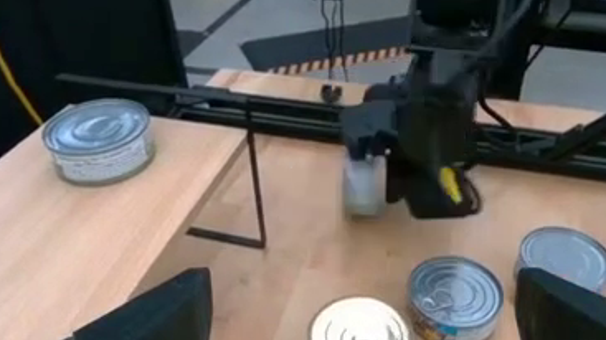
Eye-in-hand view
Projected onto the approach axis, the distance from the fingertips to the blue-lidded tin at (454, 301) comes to 13in.
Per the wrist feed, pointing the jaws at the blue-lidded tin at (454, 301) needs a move down.
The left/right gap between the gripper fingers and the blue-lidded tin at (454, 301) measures 5in right.
